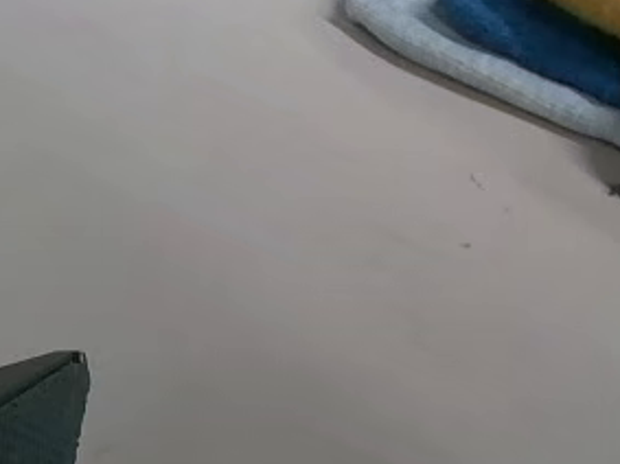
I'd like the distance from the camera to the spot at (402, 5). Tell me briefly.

The estimated depth of the spot at (402, 5) from the camera is 27.6 cm.

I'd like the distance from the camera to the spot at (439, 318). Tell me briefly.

The estimated depth of the spot at (439, 318) from the camera is 18.0 cm.

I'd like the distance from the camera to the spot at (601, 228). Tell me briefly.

The estimated depth of the spot at (601, 228) from the camera is 21.4 cm.

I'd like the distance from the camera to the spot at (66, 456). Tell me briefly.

The estimated depth of the spot at (66, 456) from the camera is 9.4 cm.

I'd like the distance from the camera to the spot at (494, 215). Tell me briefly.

The estimated depth of the spot at (494, 215) from the camera is 21.2 cm.

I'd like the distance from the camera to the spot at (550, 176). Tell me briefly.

The estimated depth of the spot at (550, 176) from the camera is 22.9 cm.

